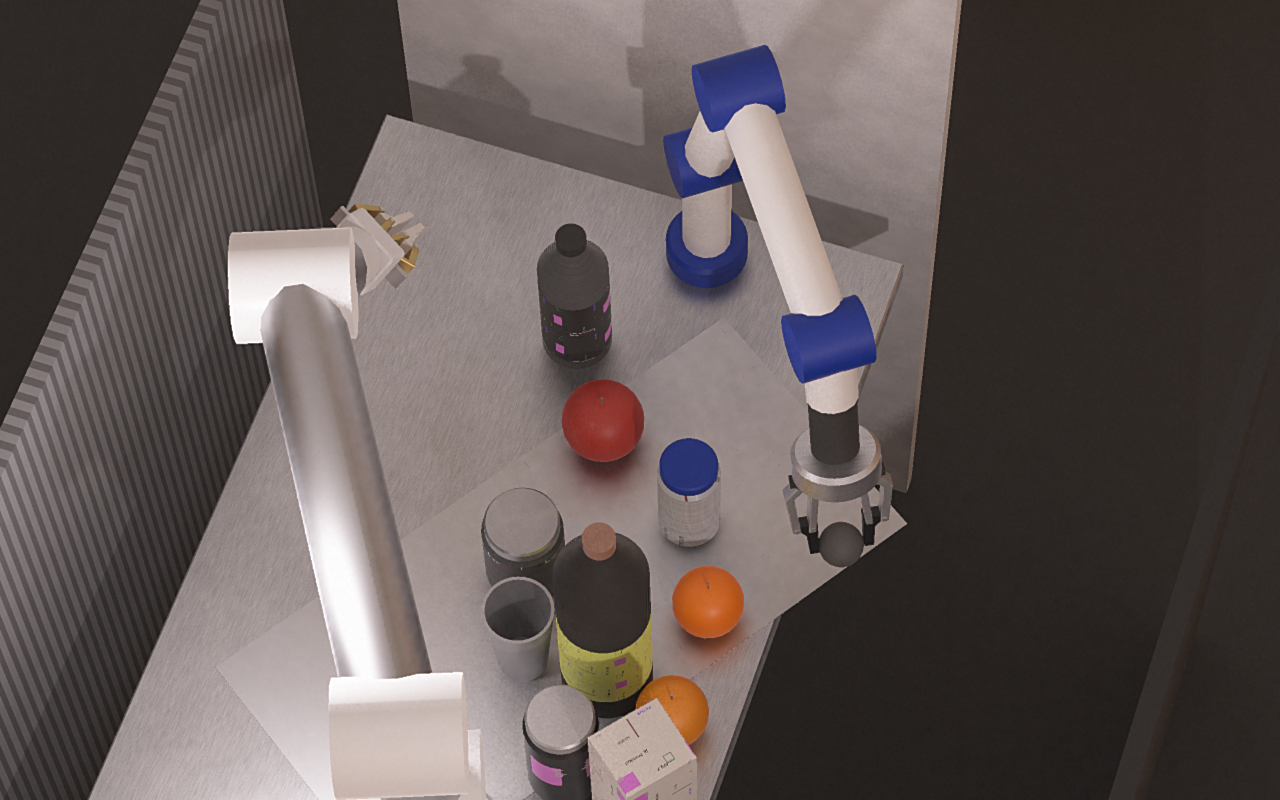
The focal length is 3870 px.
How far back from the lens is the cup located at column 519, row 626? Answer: 3.70 metres
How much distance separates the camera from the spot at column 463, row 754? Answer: 3.12 metres
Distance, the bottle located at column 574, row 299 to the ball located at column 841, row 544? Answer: 0.36 metres
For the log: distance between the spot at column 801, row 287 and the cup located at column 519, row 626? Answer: 0.49 metres
